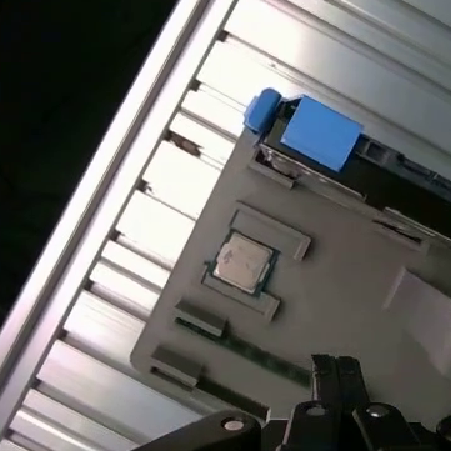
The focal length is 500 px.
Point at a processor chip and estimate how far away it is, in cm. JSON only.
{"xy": [244, 260], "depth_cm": 33.2}
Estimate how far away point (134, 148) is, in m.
0.35
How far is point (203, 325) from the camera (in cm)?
31.7
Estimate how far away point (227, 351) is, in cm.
34.0
